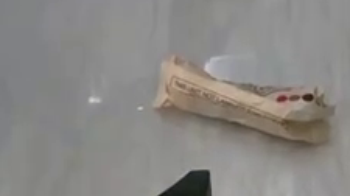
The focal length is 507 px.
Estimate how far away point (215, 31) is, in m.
0.240
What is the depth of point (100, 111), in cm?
22.6
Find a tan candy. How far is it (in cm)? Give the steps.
Pixel: (243, 100)
Endpoints: (158, 80), (328, 120)
Apparent size = √((328 − 158)² + (120 − 80)²) = 175 px
Actual size ≈ 7.2 cm
Distance = focal length × actual size ÷ apparent size = 507 × 7.2 ÷ 175 = 20.9 cm
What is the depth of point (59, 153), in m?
0.218
